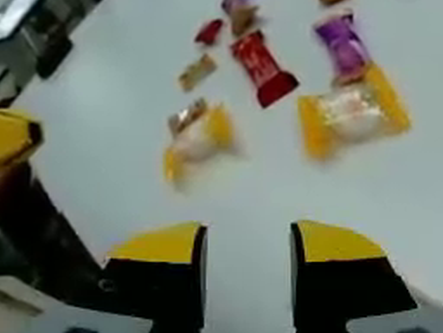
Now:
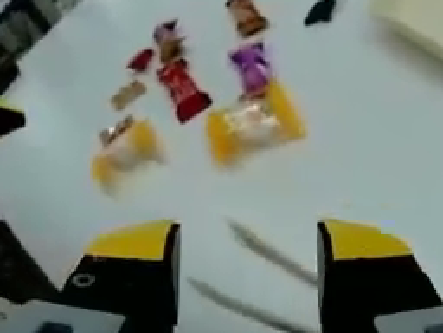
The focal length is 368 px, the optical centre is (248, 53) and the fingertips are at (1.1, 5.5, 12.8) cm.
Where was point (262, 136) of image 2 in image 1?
[364, 129]
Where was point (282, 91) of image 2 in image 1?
[382, 74]
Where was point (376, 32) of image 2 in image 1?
out of view
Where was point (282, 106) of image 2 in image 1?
[385, 93]
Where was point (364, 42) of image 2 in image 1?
out of view
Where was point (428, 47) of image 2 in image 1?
out of view
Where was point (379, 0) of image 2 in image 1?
out of view
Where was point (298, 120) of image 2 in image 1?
[402, 109]
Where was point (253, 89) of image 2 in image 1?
[348, 71]
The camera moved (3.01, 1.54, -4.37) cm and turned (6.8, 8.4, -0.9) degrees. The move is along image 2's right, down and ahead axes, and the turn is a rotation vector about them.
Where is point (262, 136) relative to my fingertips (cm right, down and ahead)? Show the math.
Match in image 1: (364, 129)
Lens distortion: too large to triangulate
Estimated depth ~ 28.0 cm
Right of the camera = (x - centre x) * depth / focal length = (262 - 248) * 28.0 / 368 = 1.1 cm
Down from the camera = (y - centre y) * depth / focal length = (136 - 53) * 28.0 / 368 = 6.3 cm
Offset = (right, down, depth) - fingertips = (1.1, 6.3, 28.0) - (1.1, 5.5, 12.8) = (0.0, 0.8, 15.2) cm
Is that point where the fingertips would close? no
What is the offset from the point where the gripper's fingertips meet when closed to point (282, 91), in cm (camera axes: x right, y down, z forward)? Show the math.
Match in image 1: (382, 74)
Lens distortion: too large to triangulate
Estimated depth ~ 30.6 cm
Right of the camera = (x - centre x) * depth / focal length = (282 - 248) * 30.6 / 368 = 2.8 cm
Down from the camera = (y - centre y) * depth / focal length = (91 - 53) * 30.6 / 368 = 3.2 cm
Offset = (right, down, depth) - fingertips = (2.8, 3.2, 30.6) - (1.1, 5.5, 12.8) = (1.7, -2.3, 17.8) cm
Is that point where the fingertips would close? no
